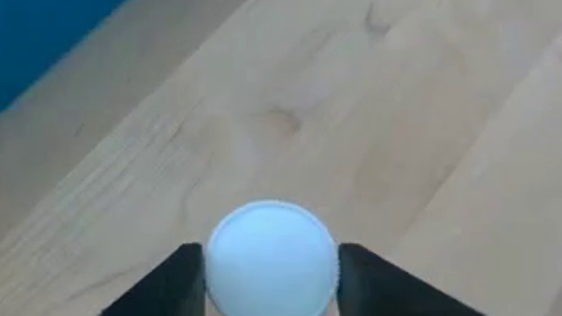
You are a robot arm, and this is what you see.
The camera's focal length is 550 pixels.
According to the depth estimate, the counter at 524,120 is 19 cm from the camera.
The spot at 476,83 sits 20 cm from the camera.
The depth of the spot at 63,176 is 17 cm.
